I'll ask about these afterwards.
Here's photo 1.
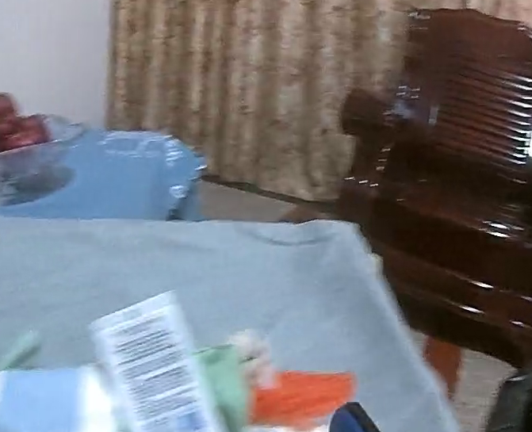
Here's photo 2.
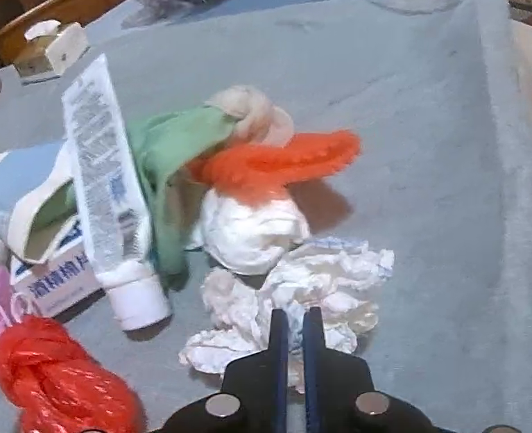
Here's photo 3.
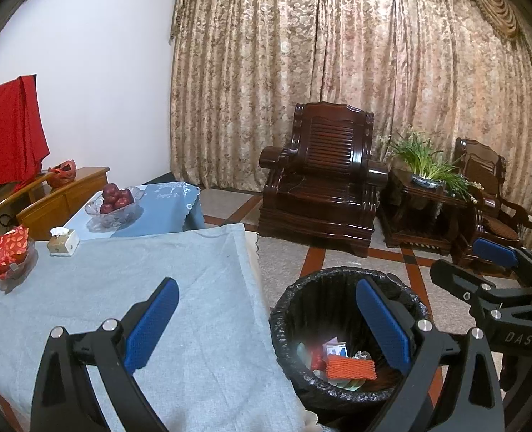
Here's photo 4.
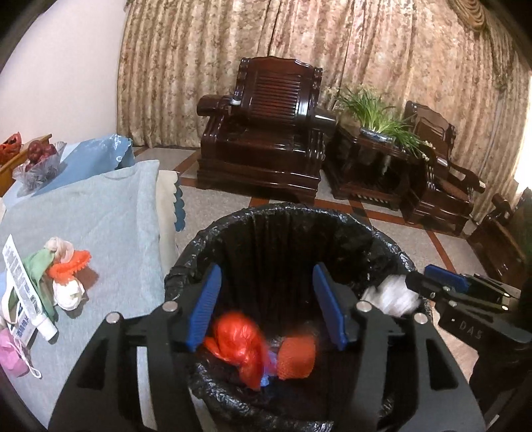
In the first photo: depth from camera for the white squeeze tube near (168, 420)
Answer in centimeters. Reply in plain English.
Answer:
Its depth is about 23.0 cm.
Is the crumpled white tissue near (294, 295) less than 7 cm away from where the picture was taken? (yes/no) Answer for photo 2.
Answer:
no
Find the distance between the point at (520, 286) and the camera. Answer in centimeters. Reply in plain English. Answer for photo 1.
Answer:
About 122.6 cm.
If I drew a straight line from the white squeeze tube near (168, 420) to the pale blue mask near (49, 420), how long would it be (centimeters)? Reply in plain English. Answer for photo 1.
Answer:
Roughly 6.2 cm in a straight line.
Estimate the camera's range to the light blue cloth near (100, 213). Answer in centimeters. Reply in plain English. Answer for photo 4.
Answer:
Estimated at 29.0 cm.
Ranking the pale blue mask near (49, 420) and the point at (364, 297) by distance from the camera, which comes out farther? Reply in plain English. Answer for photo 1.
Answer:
The point at (364, 297) is farther.
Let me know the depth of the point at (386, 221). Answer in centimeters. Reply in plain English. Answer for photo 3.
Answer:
Depth: 160.7 cm.
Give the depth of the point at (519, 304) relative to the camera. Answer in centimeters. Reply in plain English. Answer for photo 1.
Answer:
122.6 cm from the camera.
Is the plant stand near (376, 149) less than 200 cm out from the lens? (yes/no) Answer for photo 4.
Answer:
yes
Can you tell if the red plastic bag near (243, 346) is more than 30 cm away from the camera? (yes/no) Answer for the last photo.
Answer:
no
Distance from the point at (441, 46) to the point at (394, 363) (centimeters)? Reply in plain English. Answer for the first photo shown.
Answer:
Best guess: 170.6 cm.
